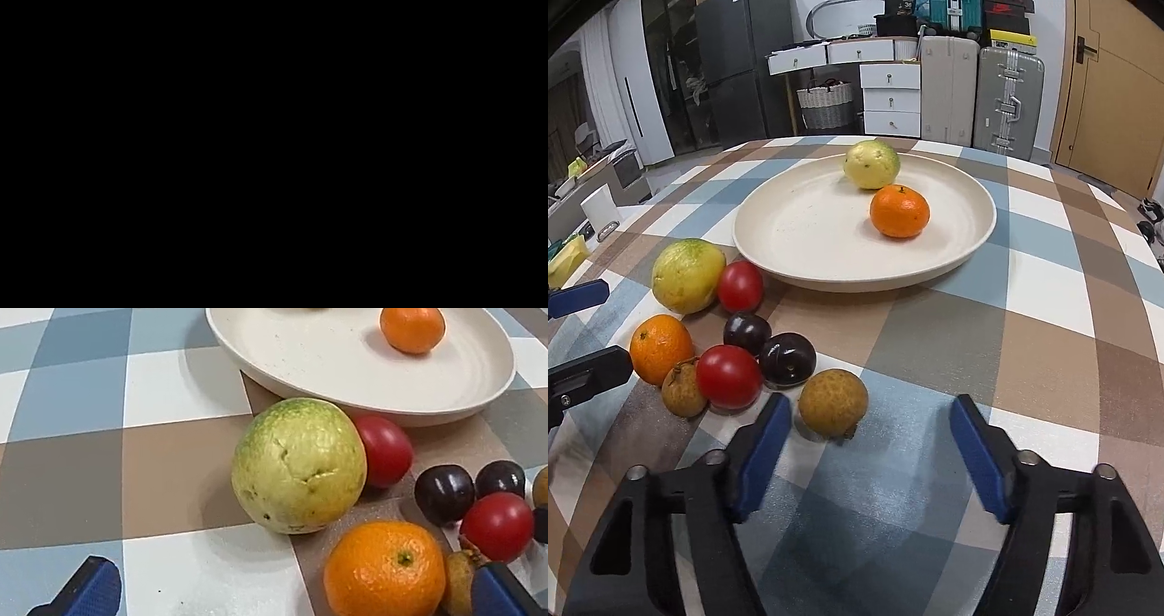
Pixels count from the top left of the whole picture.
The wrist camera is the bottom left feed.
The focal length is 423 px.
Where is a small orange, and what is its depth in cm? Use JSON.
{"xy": [411, 323], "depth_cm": 27.9}
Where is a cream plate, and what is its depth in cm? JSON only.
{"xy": [444, 394], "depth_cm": 26.1}
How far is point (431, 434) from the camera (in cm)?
24.6
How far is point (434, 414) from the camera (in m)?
0.215
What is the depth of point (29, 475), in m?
0.191
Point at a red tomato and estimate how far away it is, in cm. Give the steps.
Position in the image: (382, 452)
Endpoints: (379, 415), (392, 485)
Apparent size = sqrt((392 - 379)^2 + (485 - 415)^2) = 71 px
Physical size: about 3.5 cm
Depth = focal length * physical size / apparent size = 423 * 3.5 / 71 = 20.9 cm
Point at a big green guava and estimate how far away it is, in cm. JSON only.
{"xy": [298, 474], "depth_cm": 15.6}
